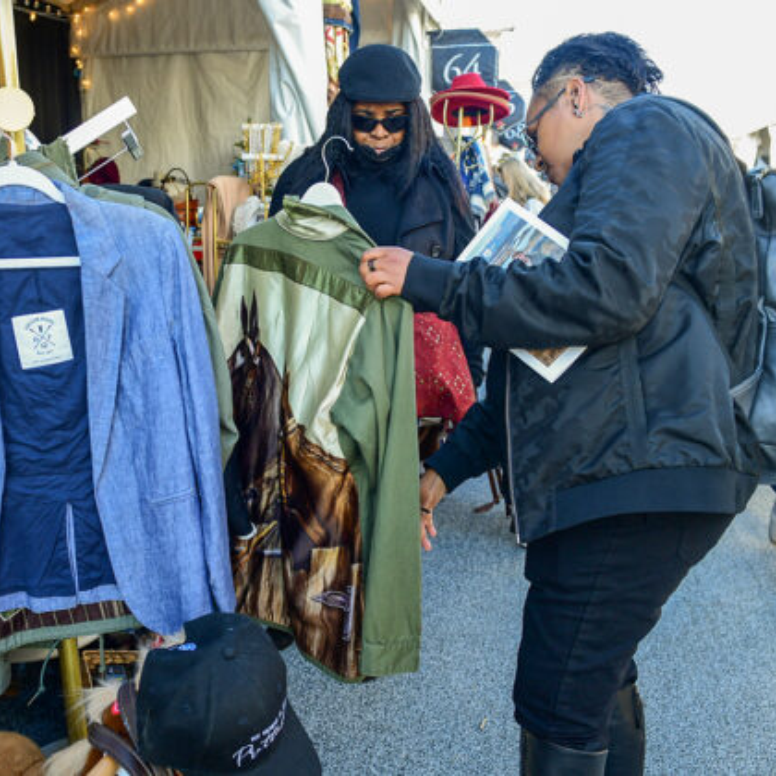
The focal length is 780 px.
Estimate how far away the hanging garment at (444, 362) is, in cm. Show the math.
Endpoints: (442, 319), (447, 423)
True size ~ 35.2 cm
Size in the image = sqrt((447 - 442)**2 + (423 - 319)**2) = 104 px
Depth = focal length * true size / size in the image = 780 * 35.2 / 104 = 264.0 cm
